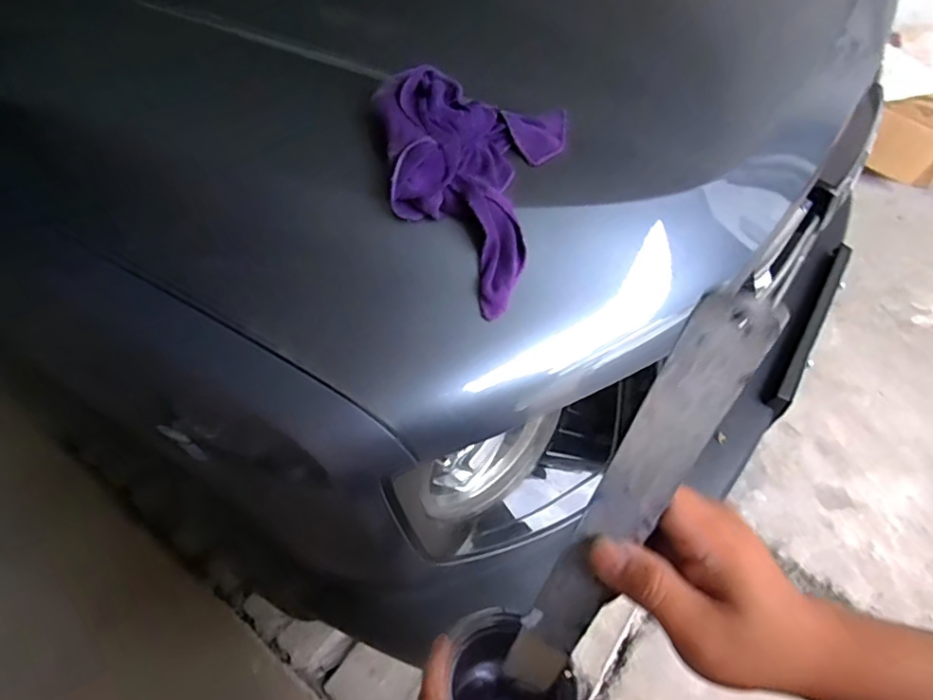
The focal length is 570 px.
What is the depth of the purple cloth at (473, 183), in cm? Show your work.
Edge pixels: (559, 110), (487, 321)
Actual size ≈ 20.3 cm
Apparent size = √((559 − 487)² + (321 − 110)²) = 223 px
Depth = focal length × actual size / apparent size = 570 × 20.3 / 223 = 51.9 cm
